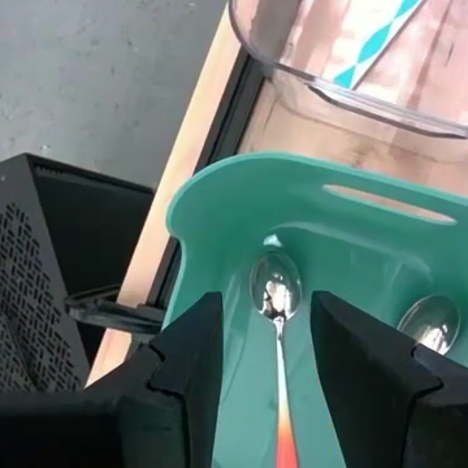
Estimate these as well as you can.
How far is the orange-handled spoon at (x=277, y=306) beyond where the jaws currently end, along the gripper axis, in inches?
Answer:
5.9 inches
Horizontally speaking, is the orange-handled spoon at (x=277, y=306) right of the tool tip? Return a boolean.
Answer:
true
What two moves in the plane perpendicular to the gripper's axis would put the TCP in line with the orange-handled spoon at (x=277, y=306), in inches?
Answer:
right by 0.8 inches, down by 3.2 inches
